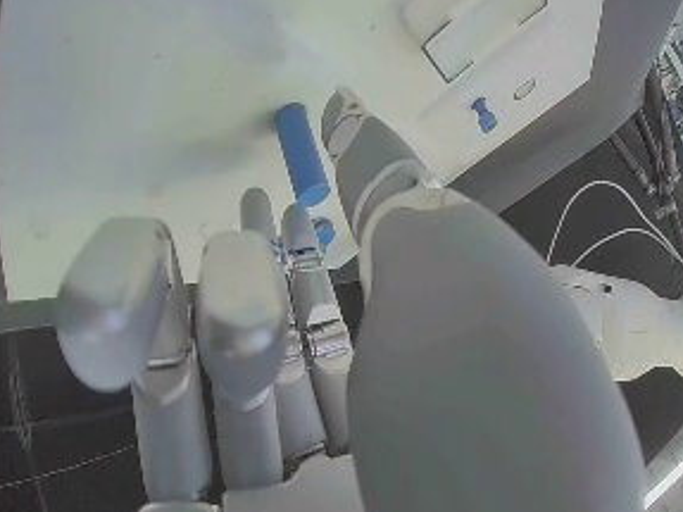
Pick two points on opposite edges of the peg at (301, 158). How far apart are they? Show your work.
Actual size ≈ 4.2 cm
Edge pixels: (285, 105), (316, 203)
Apparent size = √((316 − 285)² + (203 − 105)²) = 103 px
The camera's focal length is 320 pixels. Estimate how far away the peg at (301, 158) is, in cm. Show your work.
Depth = focal length × actual size ÷ apparent size = 320 × 4.2 ÷ 103 = 13.0 cm
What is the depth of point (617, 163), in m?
0.629
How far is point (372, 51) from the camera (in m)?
0.149
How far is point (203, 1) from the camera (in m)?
0.087
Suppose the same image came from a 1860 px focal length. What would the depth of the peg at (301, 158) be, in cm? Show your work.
Depth = focal length × actual size ÷ apparent size = 1860 × 4.2 ÷ 103 = 75.8 cm
